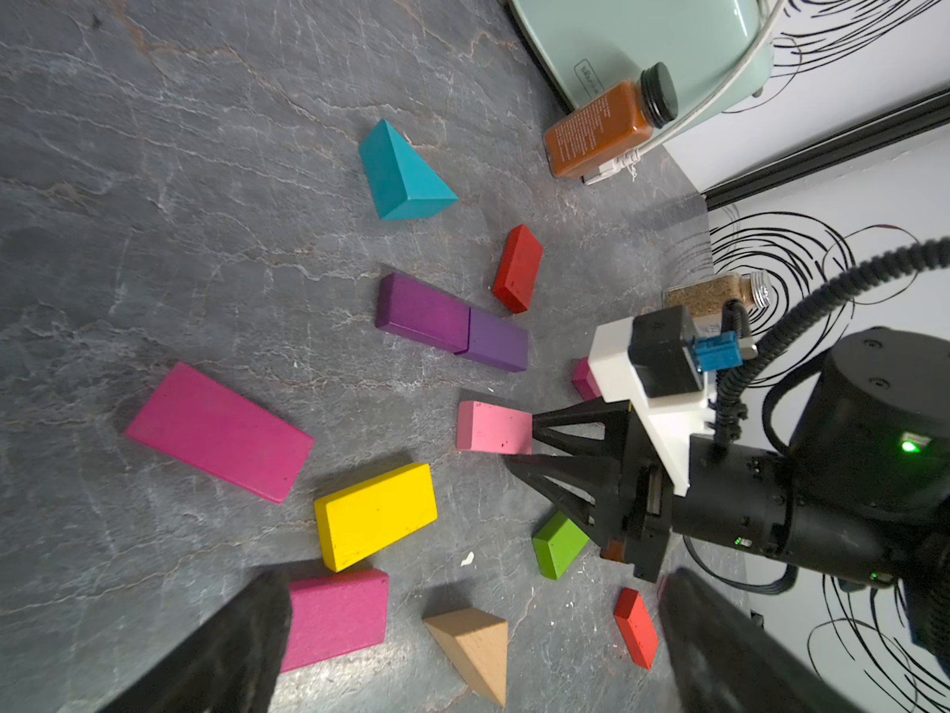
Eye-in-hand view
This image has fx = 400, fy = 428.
need to line up on the magenta brick at <423, 315>, how much each way
[millimetres] No need to be exact. Return JSON. Count right and down as positive.
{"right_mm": -28, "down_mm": -5}
Must the end effector translate rightward to align with the yellow block? Return JSON.
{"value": false}
